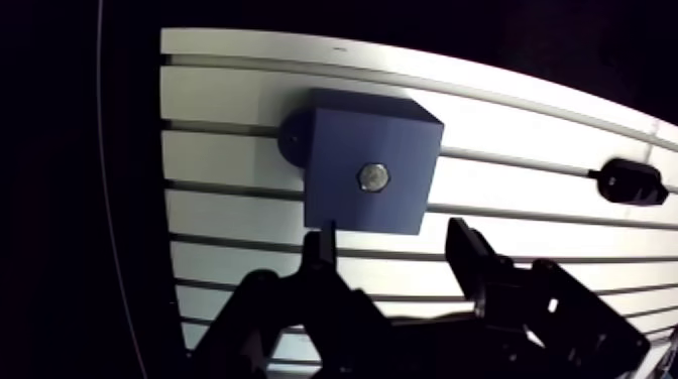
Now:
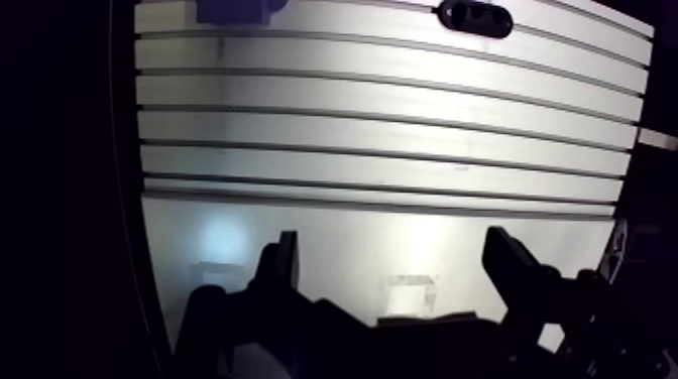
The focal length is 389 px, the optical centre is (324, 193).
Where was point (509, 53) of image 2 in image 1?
[643, 217]
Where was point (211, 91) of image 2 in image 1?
hidden
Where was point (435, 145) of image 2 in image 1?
hidden
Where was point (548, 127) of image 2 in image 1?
[648, 280]
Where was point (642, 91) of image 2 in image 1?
out of view
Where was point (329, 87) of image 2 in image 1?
hidden
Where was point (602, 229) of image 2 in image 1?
[659, 352]
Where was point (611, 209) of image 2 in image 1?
[670, 331]
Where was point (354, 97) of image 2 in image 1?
hidden
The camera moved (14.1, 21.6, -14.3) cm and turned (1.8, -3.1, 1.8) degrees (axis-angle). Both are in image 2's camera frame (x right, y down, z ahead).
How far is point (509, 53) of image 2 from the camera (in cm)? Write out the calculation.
Same point in image 1: (643, 217)
Lens distortion: too large to triangulate
Depth by eye ≈ 45.9 cm
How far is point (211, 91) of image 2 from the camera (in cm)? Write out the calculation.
Same point in image 1: hidden, so can't triangulate
Depth by eye ≈ 48.0 cm
